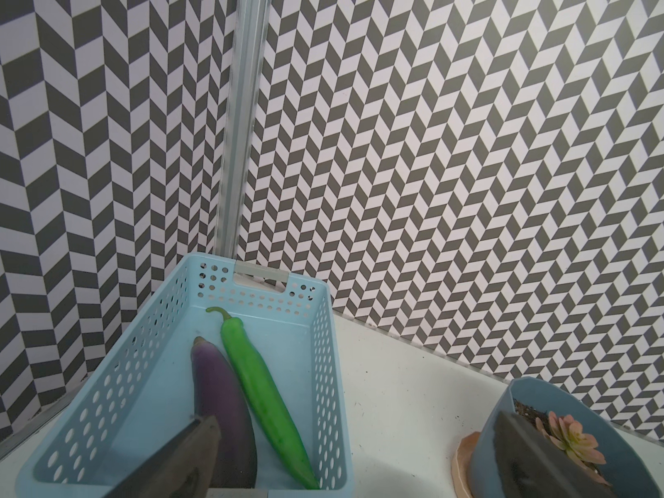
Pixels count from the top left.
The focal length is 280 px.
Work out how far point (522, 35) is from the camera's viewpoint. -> 36.6 centimetres
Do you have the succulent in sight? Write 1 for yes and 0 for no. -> 1
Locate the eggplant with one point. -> (220, 388)
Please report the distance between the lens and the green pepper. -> 31.0 centimetres
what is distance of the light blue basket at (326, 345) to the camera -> 35.9 centimetres
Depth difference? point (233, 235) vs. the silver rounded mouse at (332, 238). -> no silver rounded mouse in view
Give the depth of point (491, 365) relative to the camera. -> 53.2 centimetres
